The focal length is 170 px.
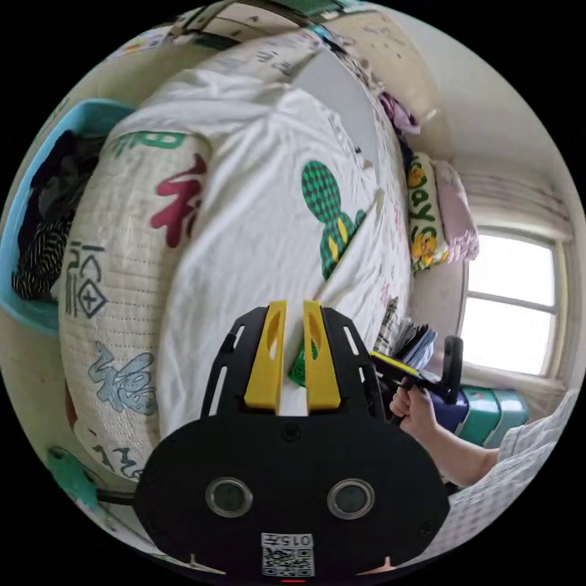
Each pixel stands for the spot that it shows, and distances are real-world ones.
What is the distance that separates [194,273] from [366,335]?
0.54 m

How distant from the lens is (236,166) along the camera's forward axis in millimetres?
156

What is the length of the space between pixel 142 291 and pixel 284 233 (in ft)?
0.59

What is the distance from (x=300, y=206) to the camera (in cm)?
23.4

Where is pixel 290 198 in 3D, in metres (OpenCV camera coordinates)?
(-0.006, -0.143, 0.219)

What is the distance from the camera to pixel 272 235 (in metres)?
0.21

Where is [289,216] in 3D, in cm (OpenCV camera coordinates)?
(-0.8, -11.5, 22.1)

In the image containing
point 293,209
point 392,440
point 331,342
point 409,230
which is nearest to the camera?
point 392,440

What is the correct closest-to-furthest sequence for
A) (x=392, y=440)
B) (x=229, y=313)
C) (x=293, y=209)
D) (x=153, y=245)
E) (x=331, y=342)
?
(x=392, y=440) → (x=331, y=342) → (x=153, y=245) → (x=229, y=313) → (x=293, y=209)

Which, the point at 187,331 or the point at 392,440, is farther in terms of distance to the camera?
the point at 187,331

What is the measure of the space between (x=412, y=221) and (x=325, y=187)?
121.0 centimetres

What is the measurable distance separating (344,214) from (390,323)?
0.59m

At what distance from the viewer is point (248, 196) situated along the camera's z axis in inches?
6.78

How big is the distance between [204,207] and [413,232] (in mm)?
1404

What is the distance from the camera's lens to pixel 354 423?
1.88 inches

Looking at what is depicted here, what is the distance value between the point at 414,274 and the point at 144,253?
1860 mm

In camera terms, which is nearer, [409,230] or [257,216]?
[257,216]

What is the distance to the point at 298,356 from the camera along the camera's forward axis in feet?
0.86

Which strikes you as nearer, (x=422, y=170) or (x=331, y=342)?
(x=331, y=342)

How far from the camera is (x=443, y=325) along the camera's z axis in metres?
1.27

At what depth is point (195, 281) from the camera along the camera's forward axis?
14.9cm

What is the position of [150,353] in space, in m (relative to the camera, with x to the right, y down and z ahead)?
(-0.140, 0.053, 0.126)

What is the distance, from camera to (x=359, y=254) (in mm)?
382
